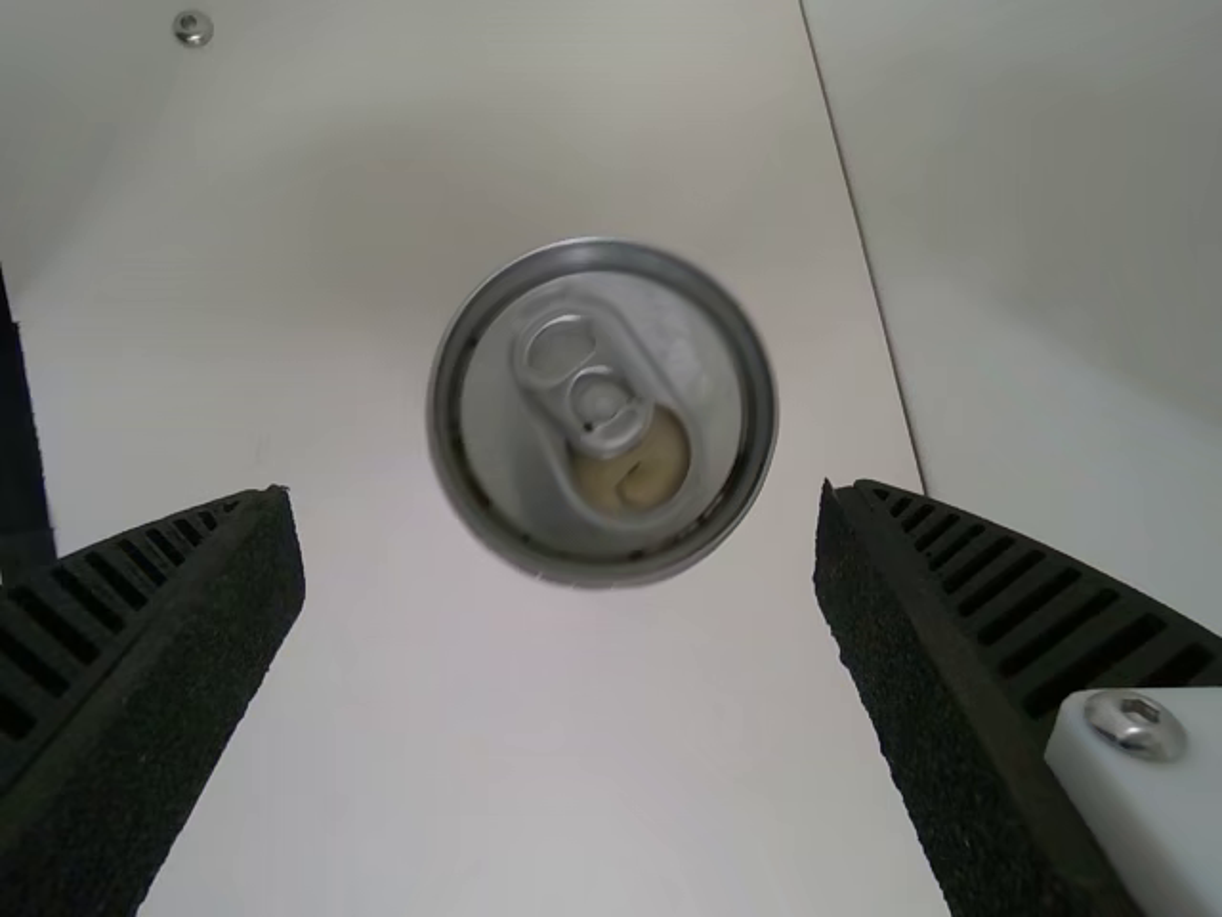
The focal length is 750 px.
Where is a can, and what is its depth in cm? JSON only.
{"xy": [604, 392], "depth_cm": 25.6}
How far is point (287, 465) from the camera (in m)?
0.253
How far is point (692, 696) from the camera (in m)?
0.258
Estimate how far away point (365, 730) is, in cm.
24.9
